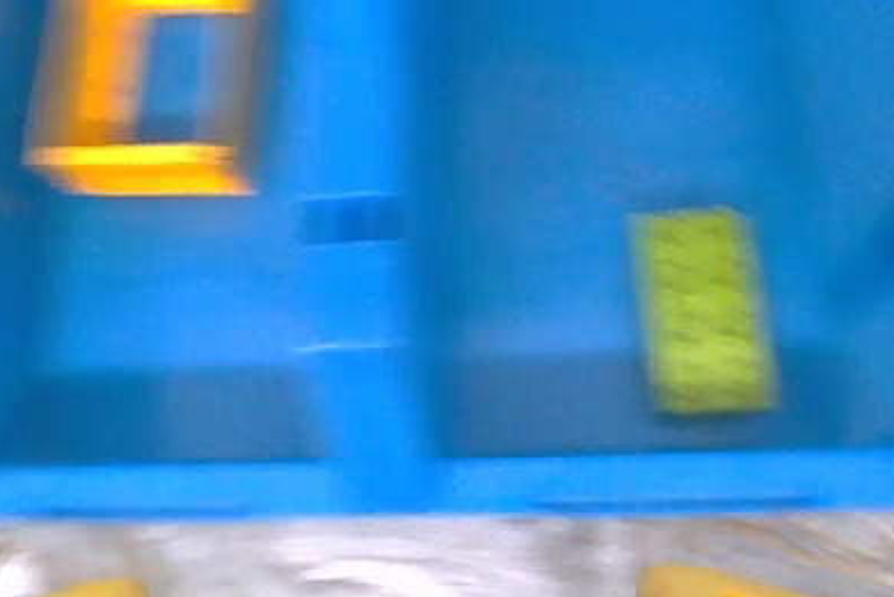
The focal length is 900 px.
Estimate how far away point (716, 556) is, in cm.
27.9
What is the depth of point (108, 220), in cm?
34.5
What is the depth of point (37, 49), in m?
0.34
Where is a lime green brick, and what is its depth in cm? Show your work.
Pixel: (703, 309)
Endpoints: (693, 210), (715, 415)
Apparent size = sqrt((715 - 693)^2 + (415 - 210)^2) = 206 px
True size ≈ 6.5 cm
Distance from the camera = focal length * true size / apparent size = 900 * 6.5 / 206 = 28.4 cm
